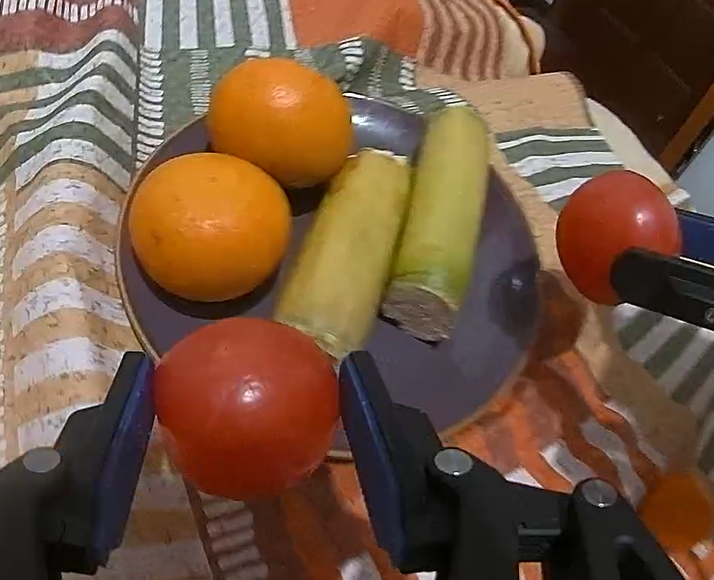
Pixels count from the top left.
1. Which of the point at <530, 113> and the point at <640, 358> is at the greater distance from the camera?
I think the point at <530, 113>.
2. Where in the image can you see the plate?
<447, 373>
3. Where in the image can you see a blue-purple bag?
The camera can't see the blue-purple bag from here.
4. I'd like the distance from the camera to the point at <96, 65>.
Looks like 22.4 centimeters.
